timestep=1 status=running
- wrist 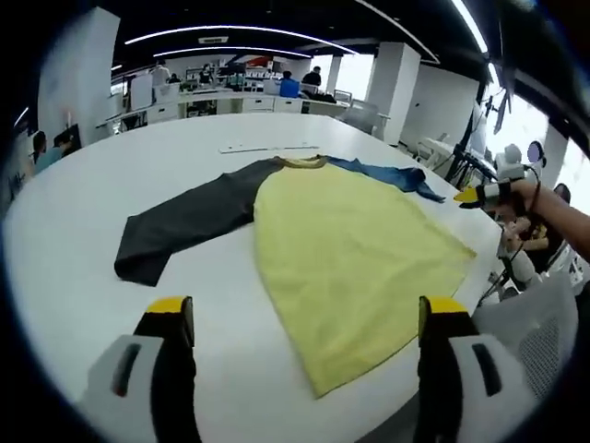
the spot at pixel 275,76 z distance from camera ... 4.099 m
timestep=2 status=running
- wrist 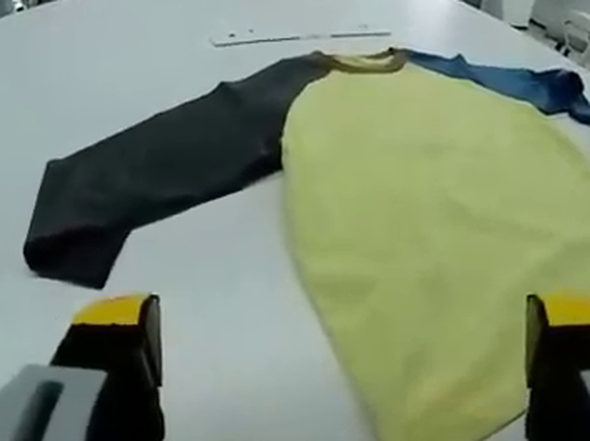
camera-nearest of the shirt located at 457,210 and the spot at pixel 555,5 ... the shirt located at 457,210
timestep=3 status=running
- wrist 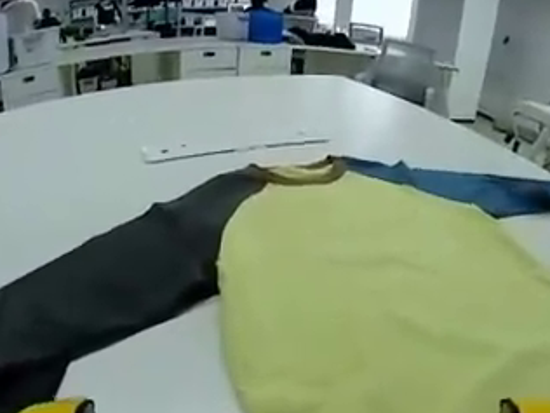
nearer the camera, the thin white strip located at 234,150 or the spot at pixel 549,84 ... the thin white strip located at 234,150
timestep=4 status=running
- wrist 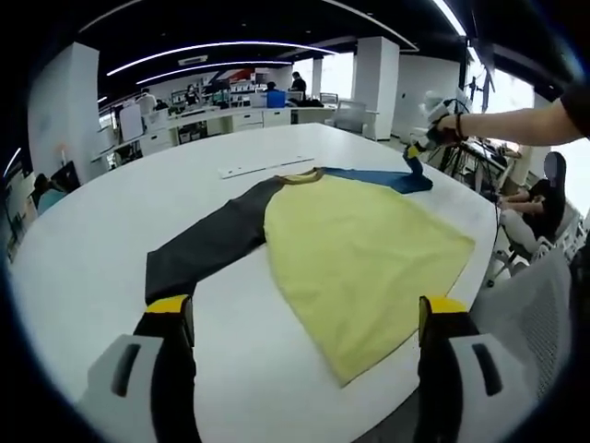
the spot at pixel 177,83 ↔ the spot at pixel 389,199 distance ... 7.228 m
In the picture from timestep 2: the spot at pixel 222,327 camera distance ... 0.189 m
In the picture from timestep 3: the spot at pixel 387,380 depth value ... 0.207 m
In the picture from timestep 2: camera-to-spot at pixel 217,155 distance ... 0.279 m
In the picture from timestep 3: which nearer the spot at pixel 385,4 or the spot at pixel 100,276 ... the spot at pixel 100,276
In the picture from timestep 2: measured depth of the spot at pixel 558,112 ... 0.367 m
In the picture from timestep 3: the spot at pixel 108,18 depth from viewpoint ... 4.326 m
